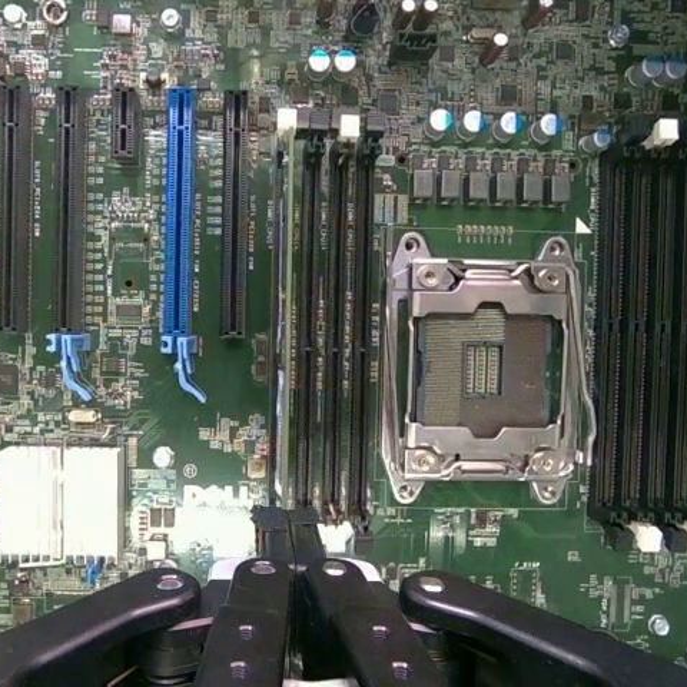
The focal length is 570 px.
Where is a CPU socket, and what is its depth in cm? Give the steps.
Location: (485, 394)
Edge pixels: (487, 479), (490, 260)
Size in pixels = √((490 − 487)² + (479 − 260)²) = 219 px
Physical size ≈ 8.4 cm
Depth = focal length × physical size / size in pixels = 570 × 8.4 / 219 = 21.9 cm
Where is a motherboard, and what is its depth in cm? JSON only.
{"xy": [365, 261], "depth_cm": 21.5}
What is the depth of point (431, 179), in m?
0.212
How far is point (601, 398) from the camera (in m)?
0.216
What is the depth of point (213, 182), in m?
0.215
